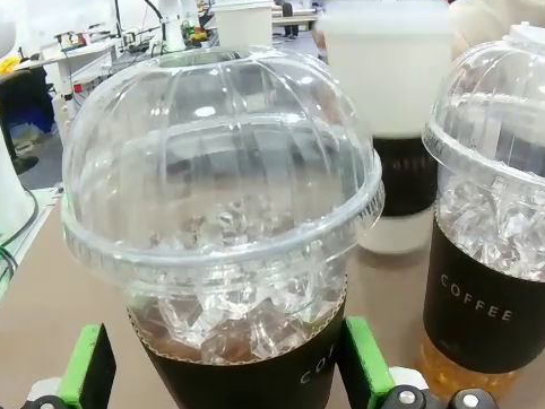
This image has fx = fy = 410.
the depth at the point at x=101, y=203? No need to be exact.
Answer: Around 8 centimetres.
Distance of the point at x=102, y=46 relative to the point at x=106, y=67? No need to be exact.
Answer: Around 31 centimetres.
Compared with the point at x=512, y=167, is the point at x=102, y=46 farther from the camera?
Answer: Yes.
